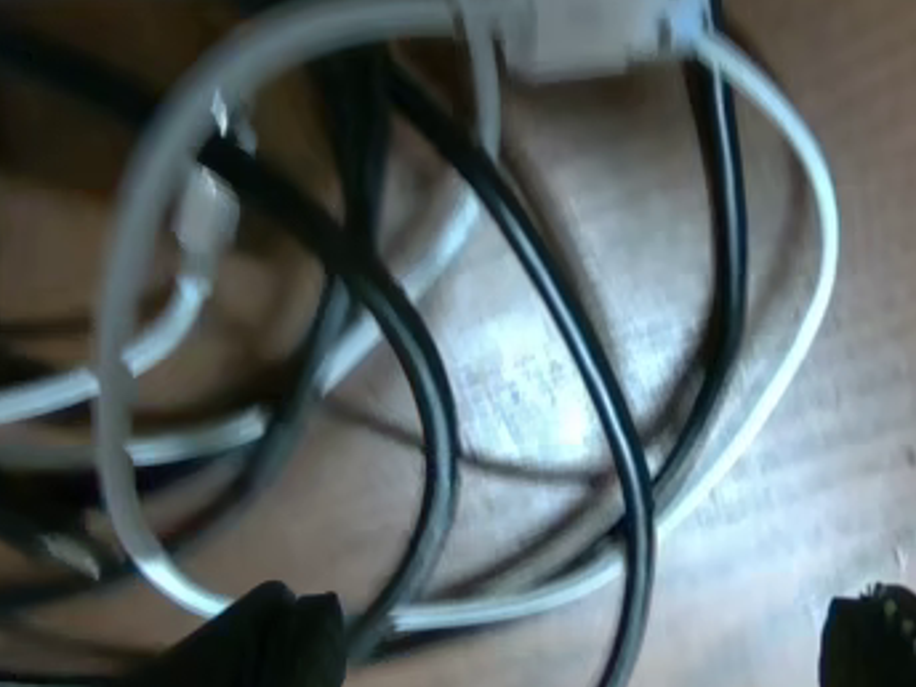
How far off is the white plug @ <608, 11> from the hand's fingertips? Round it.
3 inches from the fingertips.

